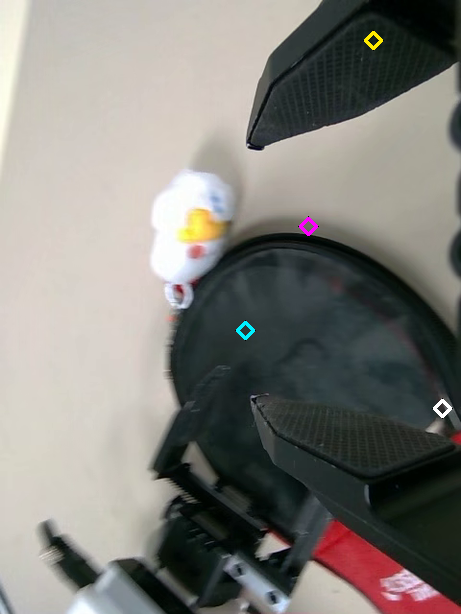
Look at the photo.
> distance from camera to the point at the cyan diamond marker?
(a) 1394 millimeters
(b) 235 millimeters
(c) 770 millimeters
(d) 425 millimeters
(b) 235 millimeters
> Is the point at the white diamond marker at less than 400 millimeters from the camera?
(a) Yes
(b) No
(a) Yes
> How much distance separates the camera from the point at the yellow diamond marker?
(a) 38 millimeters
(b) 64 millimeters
(b) 64 millimeters
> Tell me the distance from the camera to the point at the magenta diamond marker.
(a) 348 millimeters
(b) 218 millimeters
(b) 218 millimeters
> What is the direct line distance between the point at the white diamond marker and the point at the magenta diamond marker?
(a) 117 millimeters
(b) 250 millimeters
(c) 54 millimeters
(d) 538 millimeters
(a) 117 millimeters
